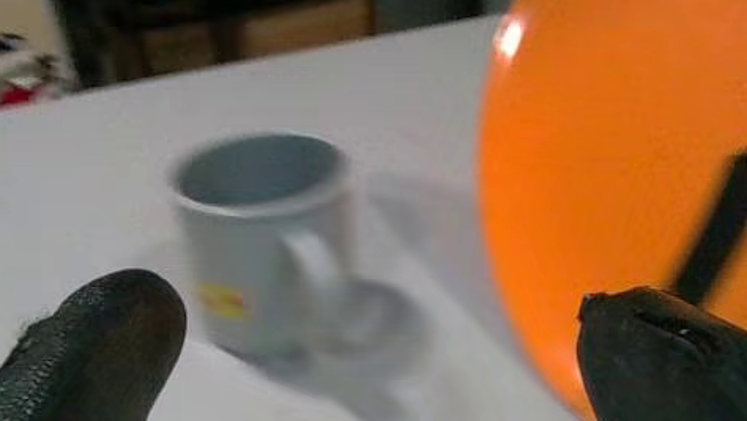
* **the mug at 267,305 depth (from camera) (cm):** 28
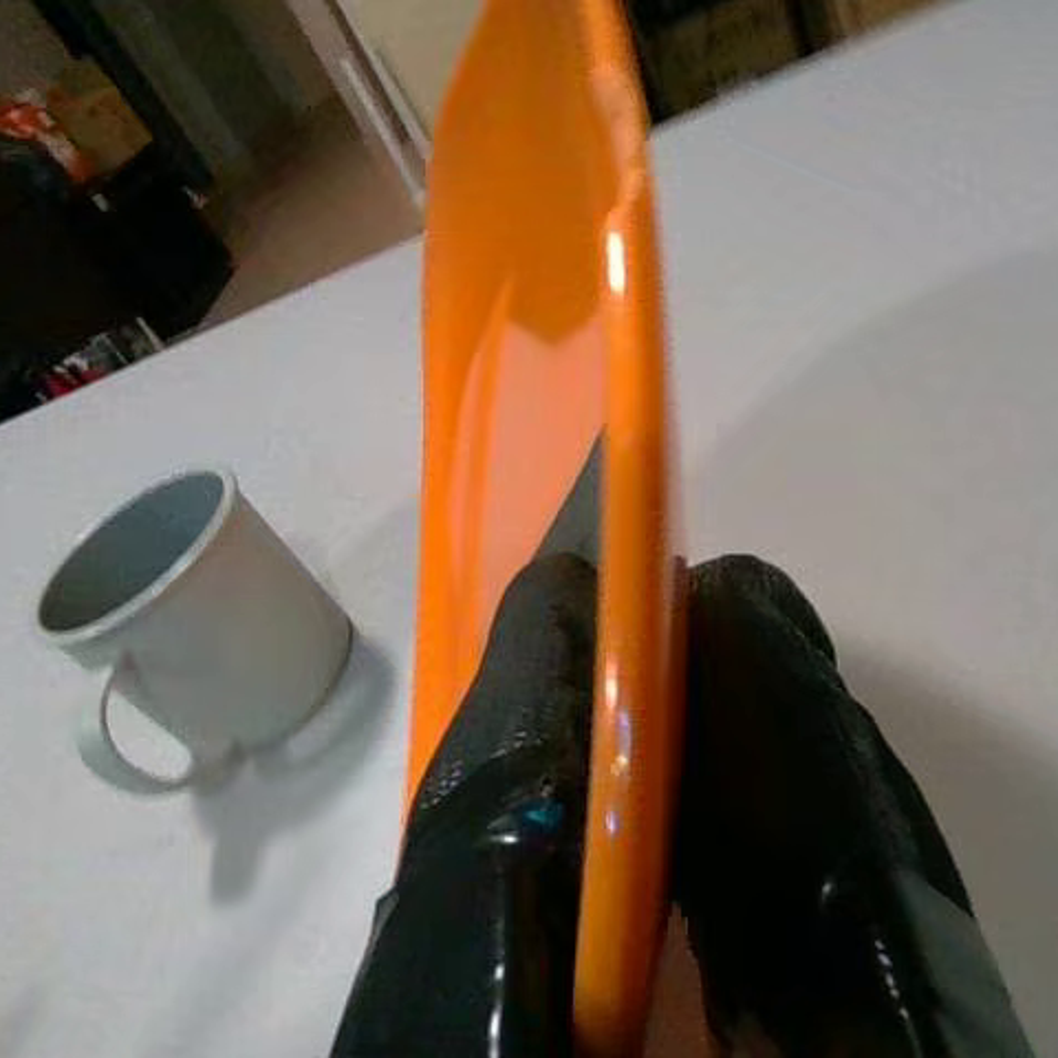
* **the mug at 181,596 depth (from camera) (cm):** 28
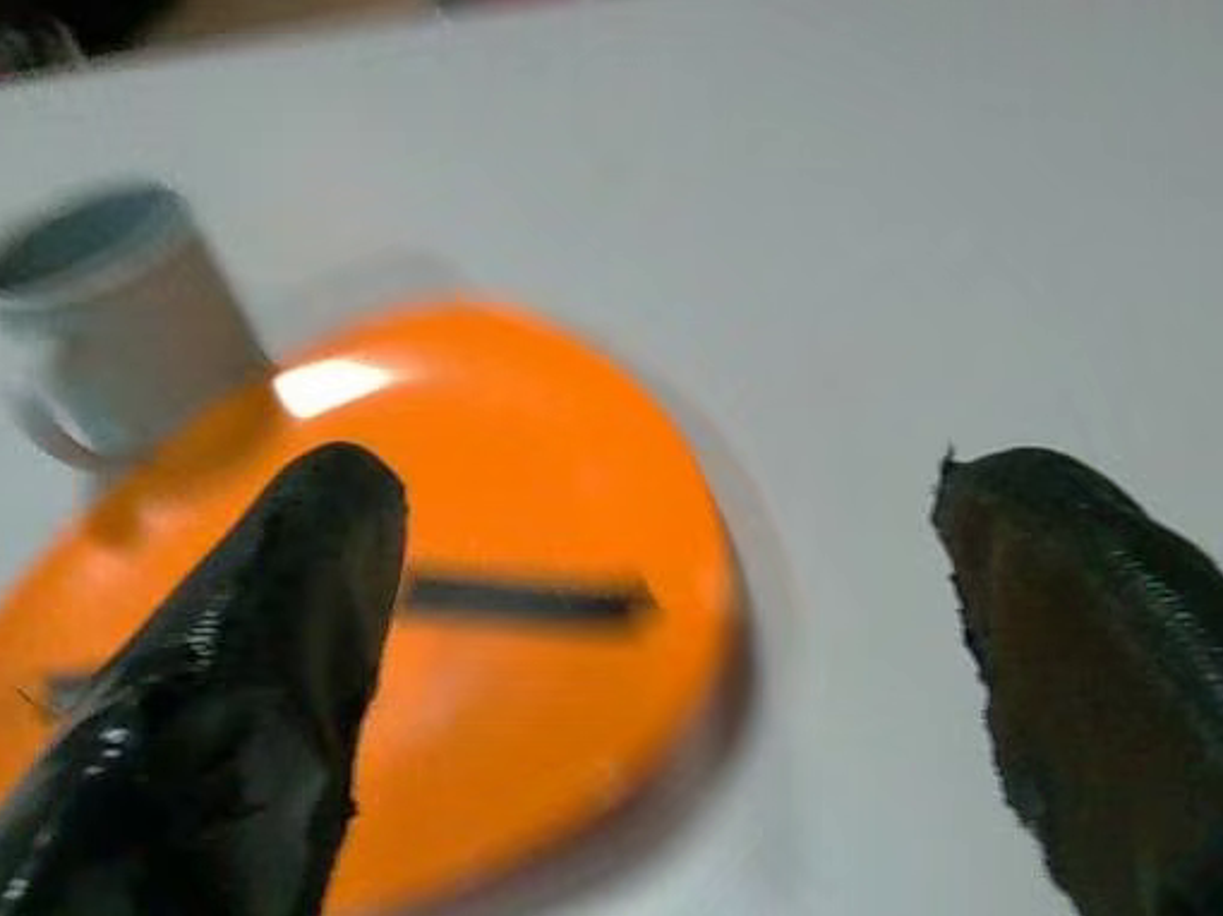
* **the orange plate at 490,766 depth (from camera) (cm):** 24
